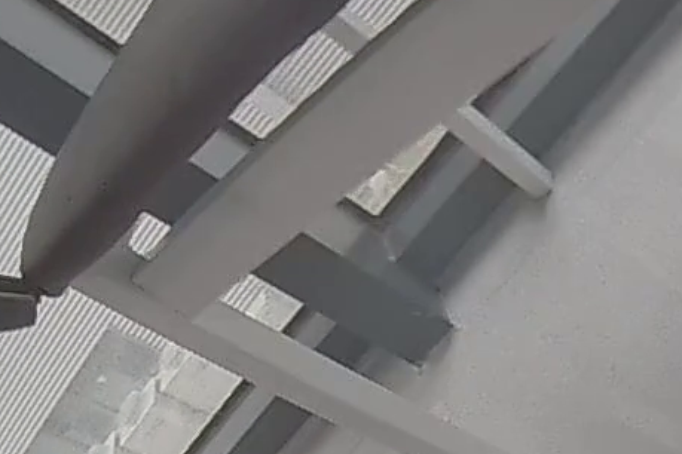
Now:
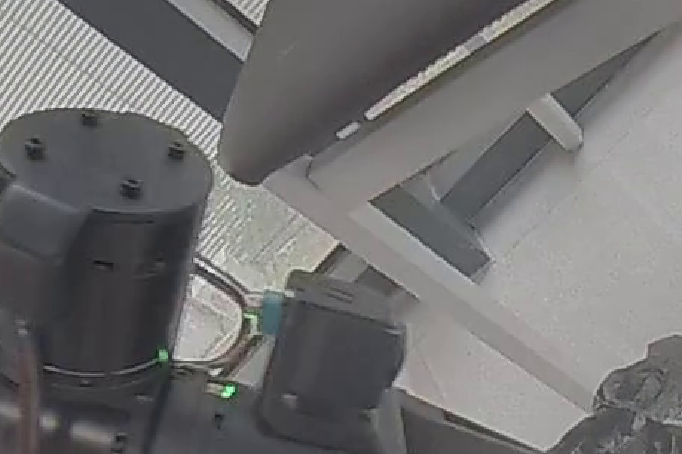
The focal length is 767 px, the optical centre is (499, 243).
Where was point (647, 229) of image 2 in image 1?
[620, 287]
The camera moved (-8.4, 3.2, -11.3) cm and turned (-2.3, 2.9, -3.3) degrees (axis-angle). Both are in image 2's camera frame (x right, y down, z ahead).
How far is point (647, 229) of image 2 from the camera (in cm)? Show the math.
Match in image 1: (620, 287)
Lens distortion: small
With the camera's turn undone = (620, 287) rotated by (2.3, -2.9, 3.3) degrees = (579, 262)
Shift in x = 579 - 647 = -68 px
Pixels from centre = 579 - 499 = 80 px
Depth = (focal length * move right - pixels from centre * move ahead) / shift = (767 * (-8.4) - 80 * (-11.3)) / (-68) = (-6442.8 - (-904)) / (-68) = -5538.8 / (-68) = 81.5 cm
